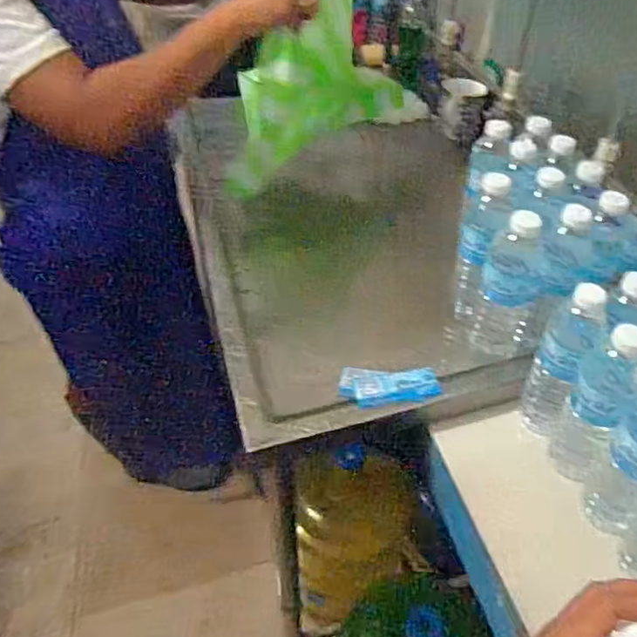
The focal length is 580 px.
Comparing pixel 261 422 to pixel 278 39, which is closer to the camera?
pixel 261 422

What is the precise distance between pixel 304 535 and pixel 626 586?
0.790 metres

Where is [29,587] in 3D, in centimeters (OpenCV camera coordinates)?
(-62.5, 58.9, 144.1)

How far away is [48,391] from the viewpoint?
2151 millimetres

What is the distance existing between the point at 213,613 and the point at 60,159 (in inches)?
42.74

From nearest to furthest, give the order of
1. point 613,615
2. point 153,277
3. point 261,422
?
point 613,615 < point 261,422 < point 153,277

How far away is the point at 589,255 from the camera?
2.020 feet

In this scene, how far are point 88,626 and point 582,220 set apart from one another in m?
1.374

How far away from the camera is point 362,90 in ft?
2.914

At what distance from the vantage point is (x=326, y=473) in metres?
1.116

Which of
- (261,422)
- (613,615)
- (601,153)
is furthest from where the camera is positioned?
(601,153)

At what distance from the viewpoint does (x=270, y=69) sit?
77.7 centimetres

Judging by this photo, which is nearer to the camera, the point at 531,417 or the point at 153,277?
the point at 531,417

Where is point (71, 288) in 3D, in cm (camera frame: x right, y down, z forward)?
(-41.9, -5.9, 107.3)

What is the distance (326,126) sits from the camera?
37.30 inches

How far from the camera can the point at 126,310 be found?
1.188 meters

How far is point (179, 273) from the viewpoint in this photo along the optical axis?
1194 millimetres

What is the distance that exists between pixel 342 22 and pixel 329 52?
45mm

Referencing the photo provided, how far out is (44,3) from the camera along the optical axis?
747 millimetres

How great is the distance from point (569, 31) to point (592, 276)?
0.789m

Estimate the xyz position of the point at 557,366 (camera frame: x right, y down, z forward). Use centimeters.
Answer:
(26.0, 5.0, 59.9)

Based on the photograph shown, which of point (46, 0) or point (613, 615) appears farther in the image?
point (46, 0)

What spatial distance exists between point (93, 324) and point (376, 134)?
24.98 inches
